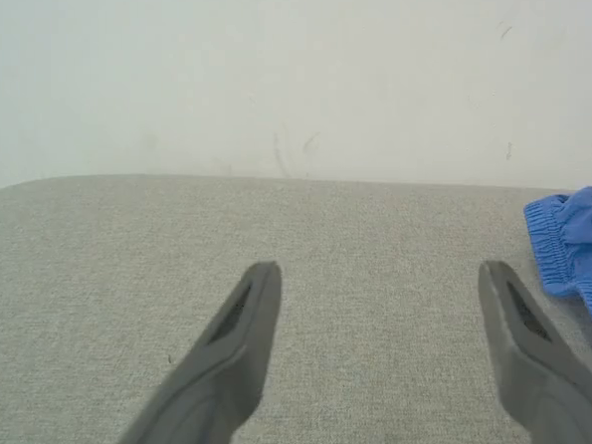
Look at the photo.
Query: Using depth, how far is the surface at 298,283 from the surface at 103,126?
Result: Roughly 383 millimetres.
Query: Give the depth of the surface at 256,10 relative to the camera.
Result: Roughly 493 millimetres.
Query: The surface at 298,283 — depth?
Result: Roughly 307 millimetres.
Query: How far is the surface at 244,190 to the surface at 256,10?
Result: Roughly 193 millimetres.
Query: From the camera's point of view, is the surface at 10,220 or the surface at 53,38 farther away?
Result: The surface at 53,38.
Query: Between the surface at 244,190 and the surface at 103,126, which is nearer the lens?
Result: The surface at 244,190.
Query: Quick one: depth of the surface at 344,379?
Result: Roughly 239 millimetres.
